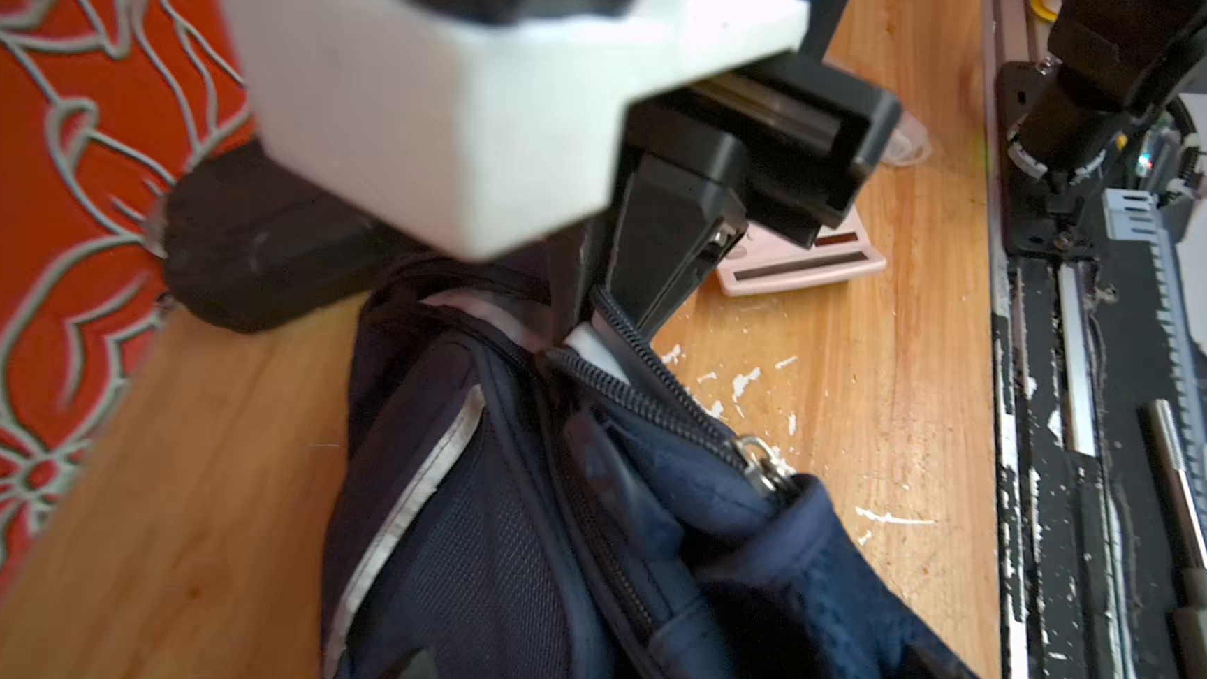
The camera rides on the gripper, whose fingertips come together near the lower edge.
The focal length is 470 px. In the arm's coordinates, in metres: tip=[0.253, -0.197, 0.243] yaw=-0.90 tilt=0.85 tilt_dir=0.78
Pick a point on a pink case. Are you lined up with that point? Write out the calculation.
Pink case: pixel (765, 265)
Going straight down, the gripper lands at: (698, 623)
Gap right in the image ≈ 0.060 m
Gap up in the image ≈ 0.235 m
Image right, in the arm's axes = (cos(yaw), sin(yaw)) = (cos(-0.90), sin(-0.90)) = (0.622, -0.783)
Image up, in the arm's axes = (-sin(yaw), cos(yaw)) = (0.783, 0.622)
Move = gap right × image right + gap up × image up = 0.060 × (0.622, -0.783) + 0.235 × (0.783, 0.622) = (0.221, 0.099) m
Target = tip + move = (0.253, -0.197) + (0.221, 0.099) = (0.474, -0.098) m
Length of the move = √(0.221² + 0.099²) = 0.242 m
Lined up (within 0.02 m)? 0.242 ≥ 0.02, so no
